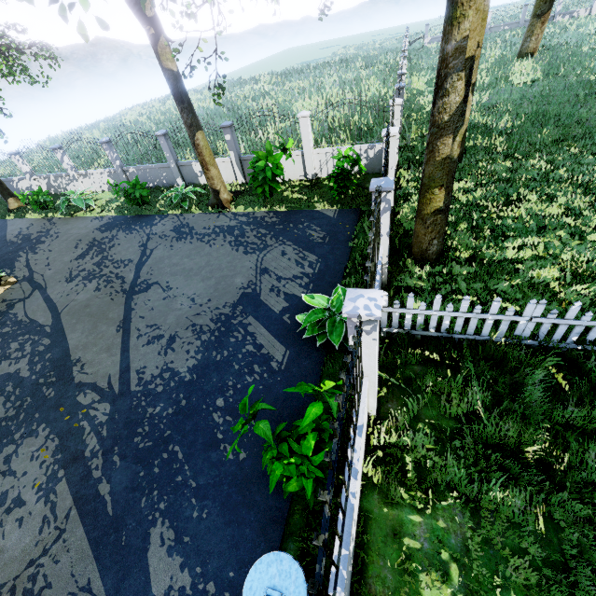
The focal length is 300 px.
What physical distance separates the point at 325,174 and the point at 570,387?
35.2 feet

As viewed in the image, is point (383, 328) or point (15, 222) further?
point (15, 222)

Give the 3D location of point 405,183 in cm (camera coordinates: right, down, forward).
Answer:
(369, -394, 1027)

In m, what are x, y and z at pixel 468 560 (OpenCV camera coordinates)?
(2.08, 3.19, 3.64)

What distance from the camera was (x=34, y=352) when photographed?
304 inches

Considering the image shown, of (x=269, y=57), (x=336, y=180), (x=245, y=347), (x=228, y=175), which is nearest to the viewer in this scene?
(x=245, y=347)

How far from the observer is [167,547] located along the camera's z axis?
13.8 ft

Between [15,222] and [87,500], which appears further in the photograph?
[15,222]

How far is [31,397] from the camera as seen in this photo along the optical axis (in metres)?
6.60

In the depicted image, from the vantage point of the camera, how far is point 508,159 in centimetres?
1008

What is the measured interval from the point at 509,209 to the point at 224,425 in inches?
350

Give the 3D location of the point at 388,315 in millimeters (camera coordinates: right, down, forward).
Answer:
(1975, 386, 6510)

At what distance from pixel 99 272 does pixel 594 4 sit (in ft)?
173

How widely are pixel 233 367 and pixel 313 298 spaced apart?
7.36ft

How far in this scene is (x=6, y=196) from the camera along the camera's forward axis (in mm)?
16318

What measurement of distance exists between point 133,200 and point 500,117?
16.7m

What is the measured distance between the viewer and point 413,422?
492 centimetres

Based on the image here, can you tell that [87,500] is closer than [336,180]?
Yes

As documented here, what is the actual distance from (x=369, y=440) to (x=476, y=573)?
6.11 feet

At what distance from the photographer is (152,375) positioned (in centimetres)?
650

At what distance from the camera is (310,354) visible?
6.20 m

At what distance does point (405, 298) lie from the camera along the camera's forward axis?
6.99 metres

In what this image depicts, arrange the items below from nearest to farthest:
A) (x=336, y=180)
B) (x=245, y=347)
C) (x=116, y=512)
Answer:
(x=116, y=512), (x=245, y=347), (x=336, y=180)
